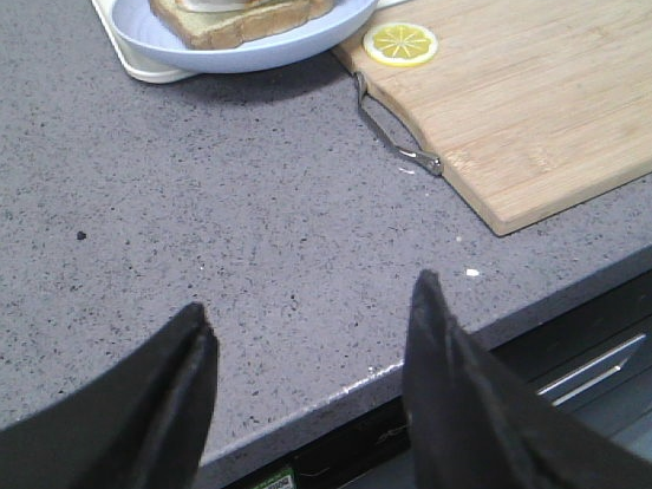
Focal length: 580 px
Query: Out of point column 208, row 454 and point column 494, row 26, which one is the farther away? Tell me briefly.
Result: Point column 494, row 26 lies farther out.
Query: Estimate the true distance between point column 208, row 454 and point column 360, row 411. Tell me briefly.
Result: approx 83 millimetres
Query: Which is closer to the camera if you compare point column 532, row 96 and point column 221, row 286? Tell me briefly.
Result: Point column 221, row 286.
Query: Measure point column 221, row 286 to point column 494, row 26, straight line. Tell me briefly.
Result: That's roughly 308 millimetres.
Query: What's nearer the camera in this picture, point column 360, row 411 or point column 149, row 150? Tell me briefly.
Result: The nearer one is point column 360, row 411.
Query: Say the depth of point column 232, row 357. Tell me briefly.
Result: About 310 millimetres from the camera.
